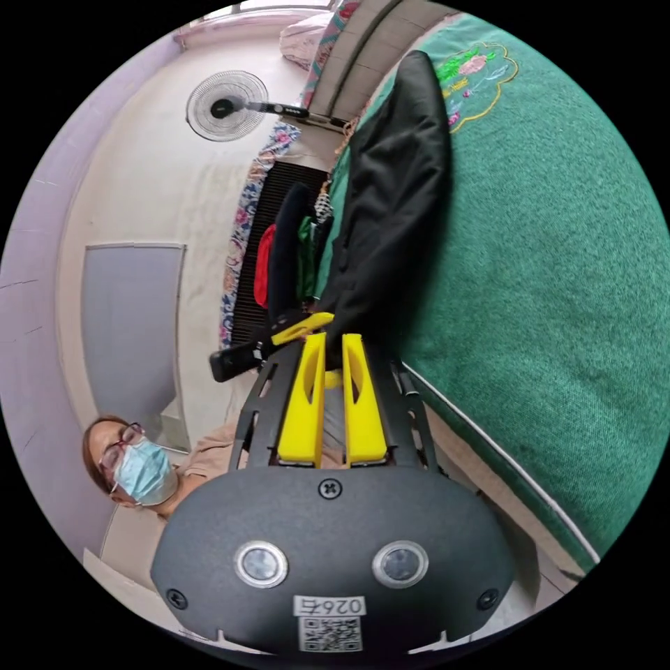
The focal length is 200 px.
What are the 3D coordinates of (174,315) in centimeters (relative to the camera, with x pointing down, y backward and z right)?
(-21.7, -136.5, -144.7)

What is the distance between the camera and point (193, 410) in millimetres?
1673

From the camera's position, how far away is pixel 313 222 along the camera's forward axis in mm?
785

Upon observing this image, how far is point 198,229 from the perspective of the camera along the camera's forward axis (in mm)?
1224

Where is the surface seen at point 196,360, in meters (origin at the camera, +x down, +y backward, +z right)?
(0.192, -1.542, -1.319)

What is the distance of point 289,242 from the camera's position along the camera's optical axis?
30.65 inches

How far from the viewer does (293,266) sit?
824 millimetres

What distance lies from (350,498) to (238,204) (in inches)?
66.43

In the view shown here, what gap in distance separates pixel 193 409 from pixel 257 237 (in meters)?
1.806

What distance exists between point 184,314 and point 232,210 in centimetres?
96.8

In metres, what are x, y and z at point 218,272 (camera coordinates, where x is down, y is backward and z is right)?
(-0.550, -1.381, -0.978)

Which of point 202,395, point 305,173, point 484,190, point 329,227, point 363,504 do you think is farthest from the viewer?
point 202,395

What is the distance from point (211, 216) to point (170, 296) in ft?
2.518

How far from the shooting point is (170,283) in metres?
1.268

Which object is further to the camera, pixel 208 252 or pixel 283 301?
pixel 208 252

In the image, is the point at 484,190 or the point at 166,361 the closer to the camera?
the point at 484,190

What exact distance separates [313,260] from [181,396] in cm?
191.4

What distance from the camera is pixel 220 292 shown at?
143.4 centimetres

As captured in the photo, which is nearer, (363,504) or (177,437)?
(363,504)

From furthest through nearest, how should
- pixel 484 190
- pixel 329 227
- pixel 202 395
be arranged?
1. pixel 202 395
2. pixel 329 227
3. pixel 484 190

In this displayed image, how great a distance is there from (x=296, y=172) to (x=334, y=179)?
19.84 inches

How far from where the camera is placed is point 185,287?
1339mm

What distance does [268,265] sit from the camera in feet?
2.738
